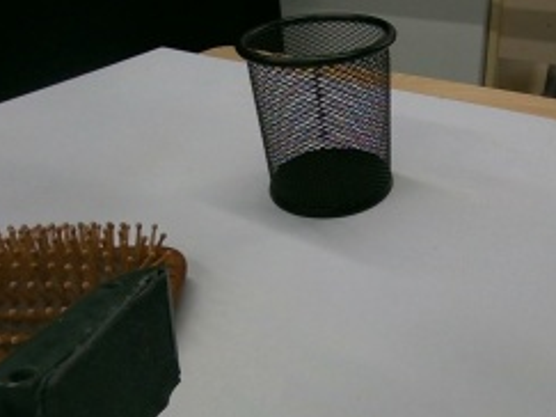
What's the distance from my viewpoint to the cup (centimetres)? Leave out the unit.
26.5
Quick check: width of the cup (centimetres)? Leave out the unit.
7.6
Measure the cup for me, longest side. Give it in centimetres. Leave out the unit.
12.6
